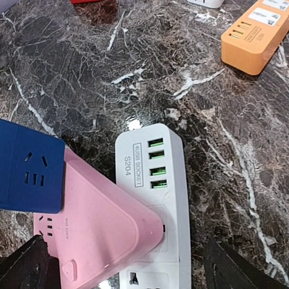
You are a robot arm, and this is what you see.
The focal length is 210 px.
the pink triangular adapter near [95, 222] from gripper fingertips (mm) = 38
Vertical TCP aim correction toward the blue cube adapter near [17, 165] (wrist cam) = up
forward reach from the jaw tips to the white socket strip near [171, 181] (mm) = 52
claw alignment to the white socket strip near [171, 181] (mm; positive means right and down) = [31, -5]
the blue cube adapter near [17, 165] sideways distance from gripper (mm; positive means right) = -72
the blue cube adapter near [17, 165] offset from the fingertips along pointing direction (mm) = 42
